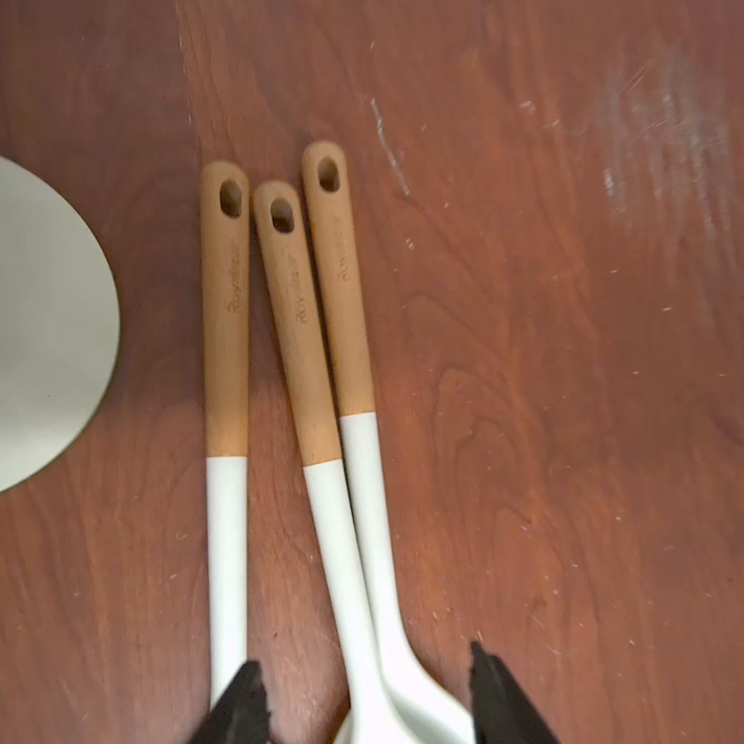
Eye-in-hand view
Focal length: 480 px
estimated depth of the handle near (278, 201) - 22.8 cm
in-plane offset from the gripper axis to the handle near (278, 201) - Left: 4.6 cm; up: 6.3 cm
